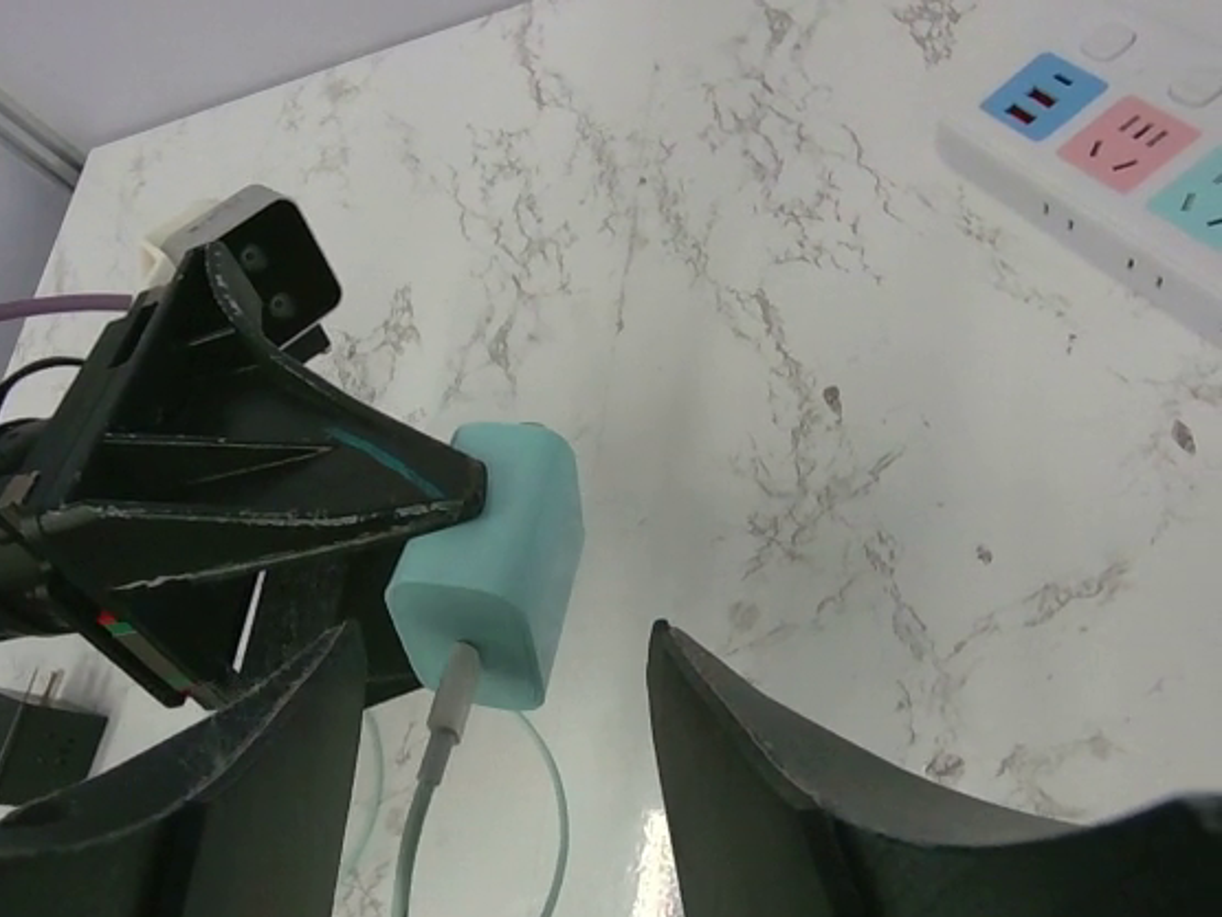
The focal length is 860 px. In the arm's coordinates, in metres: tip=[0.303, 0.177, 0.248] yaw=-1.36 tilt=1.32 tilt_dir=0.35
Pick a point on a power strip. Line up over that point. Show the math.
Power strip: pixel (1097, 133)
Spot straight below the gripper: (530, 663)
Offset right in the picture ≈ 0.162 m
Offset up in the picture ≈ 0.239 m
Picture right, in the arm's axes = (cos(yaw), sin(yaw)) = (cos(-1.36), sin(-1.36)) = (0.209, -0.978)
Picture up, in the arm's axes = (-sin(yaw), cos(yaw)) = (0.978, 0.209)
Move = offset right × picture right + offset up × picture up = 0.162 × (0.209, -0.978) + 0.239 × (0.978, 0.209) = (0.268, -0.108) m
Target = tip + move = (0.303, 0.177) + (0.268, -0.108) = (0.571, 0.069) m
Distance to move = √(0.268² + (-0.108)²) = 0.289 m
Already lined up (within 0.02 m)? 0.289 ≥ 0.02, so no
